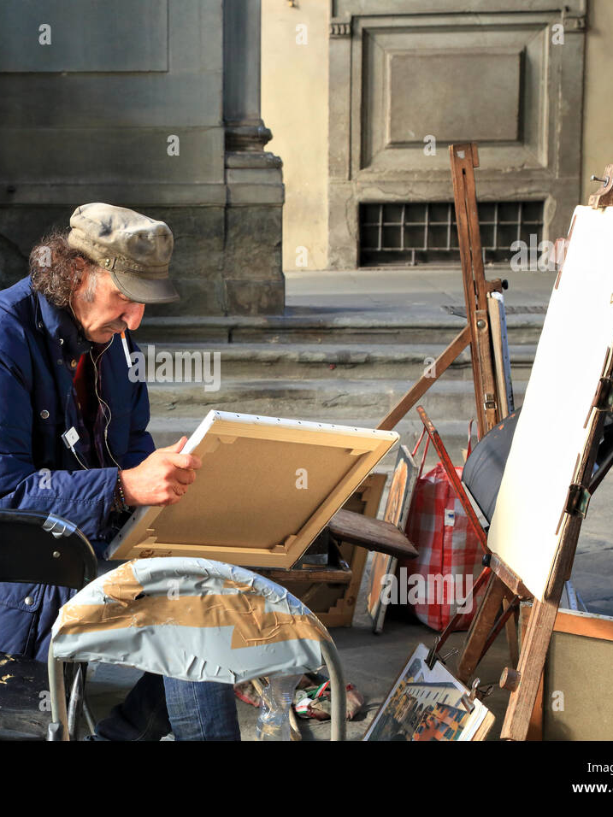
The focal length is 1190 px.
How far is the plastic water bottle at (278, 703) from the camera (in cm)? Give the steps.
Endpoints: (278, 675), (278, 740)
True size ≈ 12.3 cm
Apparent size = 740 - 675 = 65 px
Distance = focal length * true size / apparent size = 1190 * 12.3 / 65 = 225.2 cm
